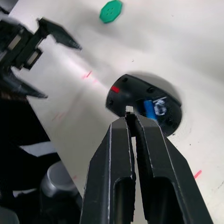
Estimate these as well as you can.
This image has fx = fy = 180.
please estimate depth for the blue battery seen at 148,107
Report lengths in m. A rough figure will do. The camera is 0.21 m from the blue battery seen at 148,107.
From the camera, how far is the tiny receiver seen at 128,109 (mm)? Roughly 107 mm.
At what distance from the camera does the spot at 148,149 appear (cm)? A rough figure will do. 7 cm.
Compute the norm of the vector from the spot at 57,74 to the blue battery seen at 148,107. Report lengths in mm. About 214 mm apart.
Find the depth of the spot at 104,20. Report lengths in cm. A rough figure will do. Estimated at 32 cm.
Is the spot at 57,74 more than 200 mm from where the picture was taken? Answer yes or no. yes
